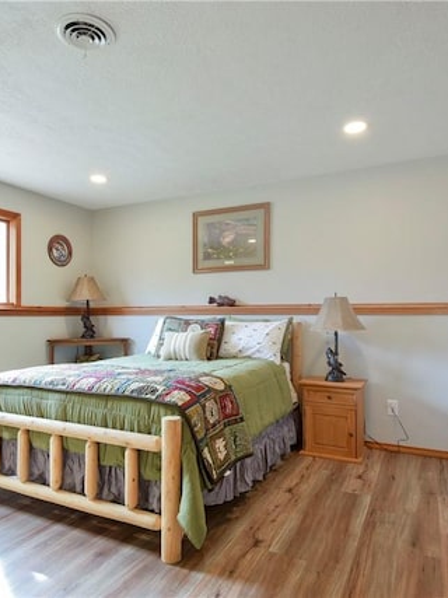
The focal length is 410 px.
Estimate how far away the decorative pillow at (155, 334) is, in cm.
380.7
